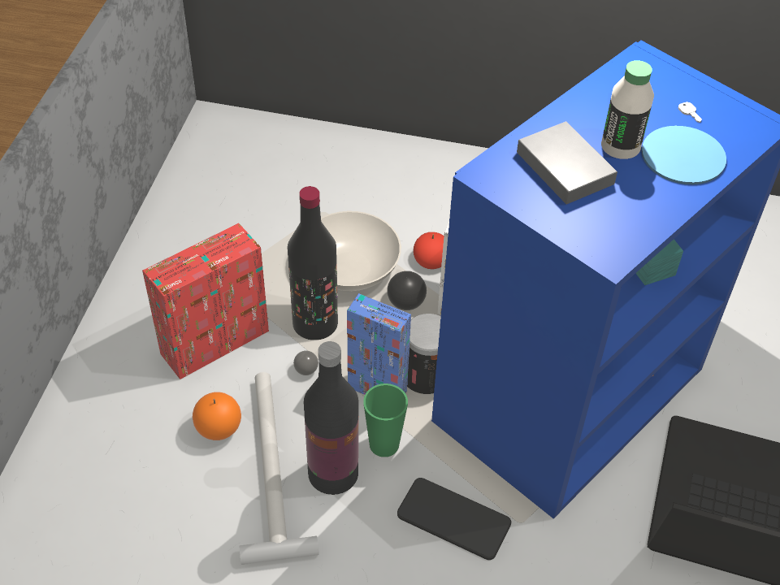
foreground pick, the phone at (454,518) vs the spot at pixel (509,245):
The spot at pixel (509,245).
the ball at (305,362) depth estimate:
178 cm.
distance from camera to the box at (377,344):
167 cm.
depth reading for the cup at (385,407):
170 cm.
range to the spot at pixel (596,473):
169 cm.
true distance the phone at (454,518) to the spot at pixel (349,269):
52 cm.
the spot at pixel (262,300) range from camera:
180 cm.
